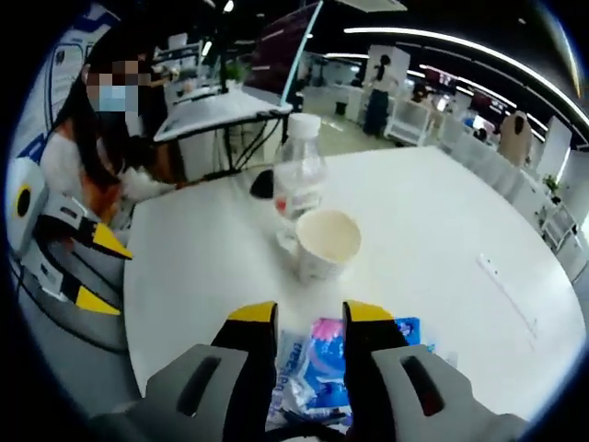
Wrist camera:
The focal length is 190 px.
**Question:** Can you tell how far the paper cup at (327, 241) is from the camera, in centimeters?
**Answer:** 19.3

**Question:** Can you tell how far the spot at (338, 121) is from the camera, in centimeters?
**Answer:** 368.2

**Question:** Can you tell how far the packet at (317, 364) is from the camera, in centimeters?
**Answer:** 12.9

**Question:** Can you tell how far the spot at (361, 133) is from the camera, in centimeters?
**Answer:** 320.3

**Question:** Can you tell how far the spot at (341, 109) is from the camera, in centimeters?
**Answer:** 385.8

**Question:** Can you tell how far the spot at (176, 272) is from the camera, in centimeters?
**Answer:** 22.0

